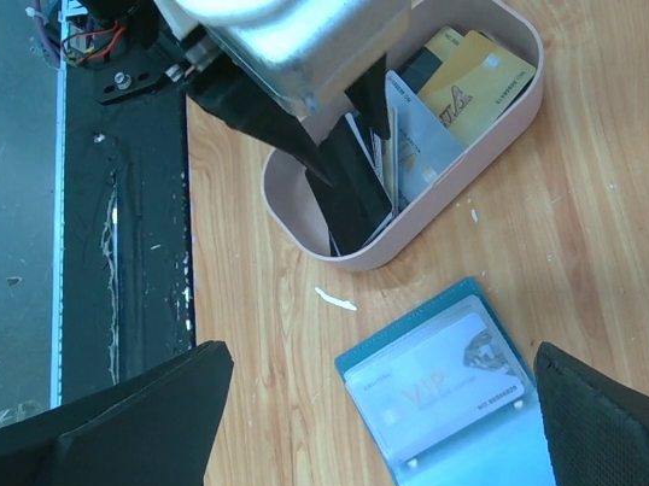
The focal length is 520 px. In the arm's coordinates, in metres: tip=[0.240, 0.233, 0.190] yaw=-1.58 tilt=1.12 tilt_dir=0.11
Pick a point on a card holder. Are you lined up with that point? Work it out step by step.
Card holder: at (297, 208)
Spot straight below the gripper: (456, 383)
Error right in the image ≈ -0.106 m
Error up in the image ≈ 0.119 m
Image right, in the arm's axes = (cos(yaw), sin(yaw)) = (cos(-1.58), sin(-1.58)) = (-0.009, -1.000)
Image up, in the arm's axes = (-sin(yaw), cos(yaw)) = (1.000, -0.009)
Move = error right × image right + error up × image up = -0.106 × (-0.009, -1.000) + 0.119 × (1.000, -0.009) = (0.120, 0.105) m
New position = tip + move = (0.240, 0.233) + (0.120, 0.105) = (0.360, 0.338) m
Distance to move = √(0.120² + 0.105²) = 0.159 m
Lined up (within 0.02 m)? 0.159 ≥ 0.02, so no
